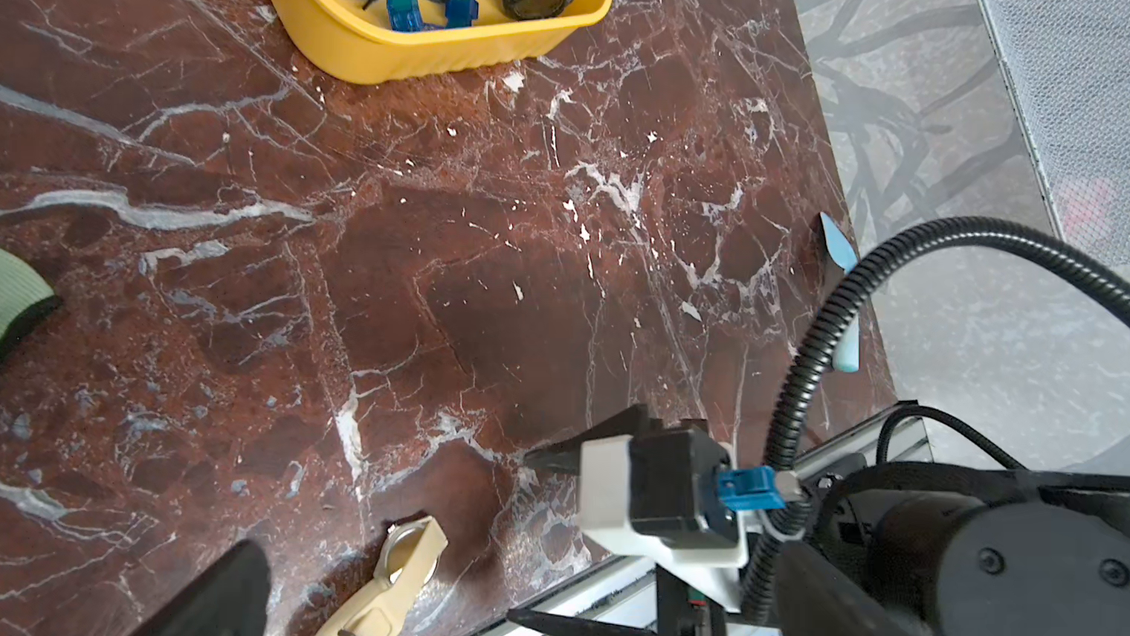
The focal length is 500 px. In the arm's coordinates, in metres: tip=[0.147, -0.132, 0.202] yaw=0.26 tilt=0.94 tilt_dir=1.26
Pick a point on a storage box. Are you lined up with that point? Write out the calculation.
Storage box: at (400, 59)
Spot straight below the gripper: (292, 489)
Error right in the picture ≈ 0.024 m
Error up in the picture ≈ 0.217 m
Picture right, in the arm's axes = (cos(yaw), sin(yaw)) = (cos(0.26), sin(0.26)) = (0.966, 0.257)
Picture up, in the arm's axes = (-sin(yaw), cos(yaw)) = (-0.257, 0.966)
Move = error right × picture right + error up × picture up = 0.024 × (0.966, 0.257) + 0.217 × (-0.257, 0.966) = (-0.033, 0.216) m
Target = tip + move = (0.147, -0.132) + (-0.033, 0.216) = (0.114, 0.084) m
Length of the move = √((-0.033)² + 0.216²) = 0.219 m
Lined up (within 0.02 m)? 0.219 ≥ 0.02, so no
